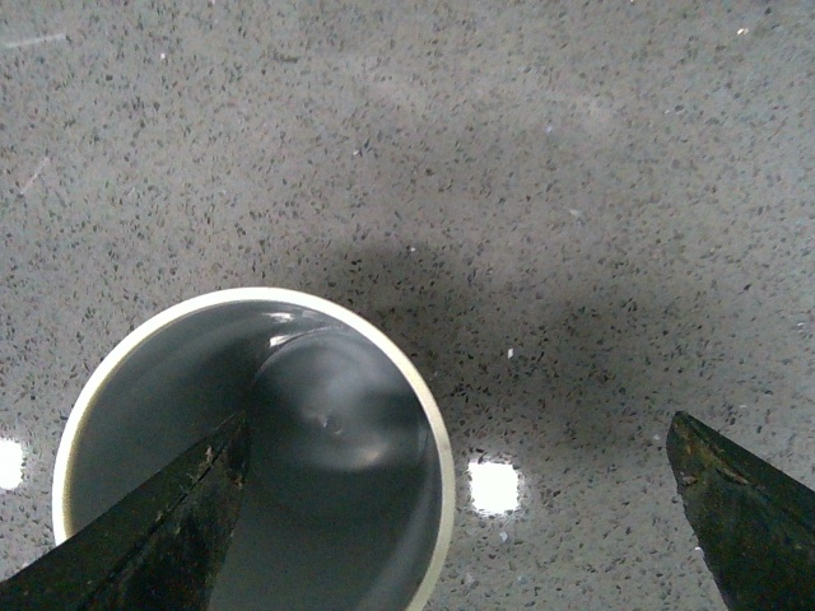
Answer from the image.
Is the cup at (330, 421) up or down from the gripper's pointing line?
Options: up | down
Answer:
down
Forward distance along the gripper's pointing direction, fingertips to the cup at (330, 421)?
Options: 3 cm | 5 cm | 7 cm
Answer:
7 cm
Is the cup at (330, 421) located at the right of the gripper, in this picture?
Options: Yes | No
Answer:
No
